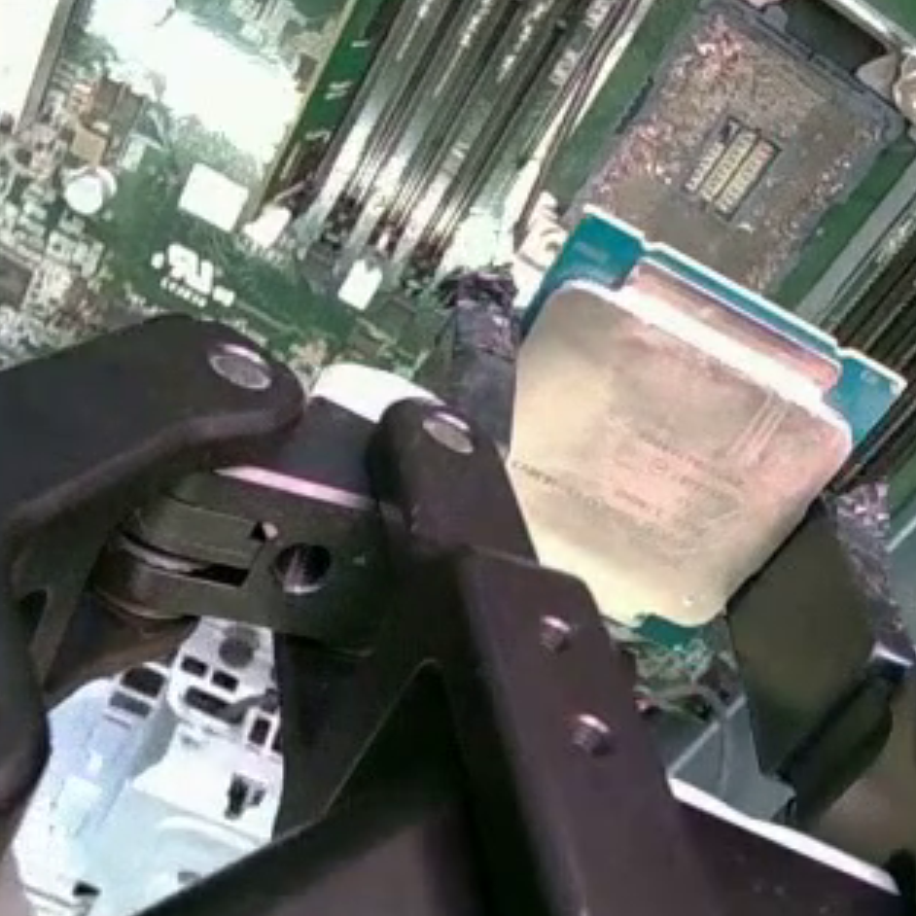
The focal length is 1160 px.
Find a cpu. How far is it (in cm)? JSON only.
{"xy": [681, 444], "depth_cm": 14.3}
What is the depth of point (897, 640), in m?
0.130
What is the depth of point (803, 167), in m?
0.251
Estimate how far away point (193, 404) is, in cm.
9.5
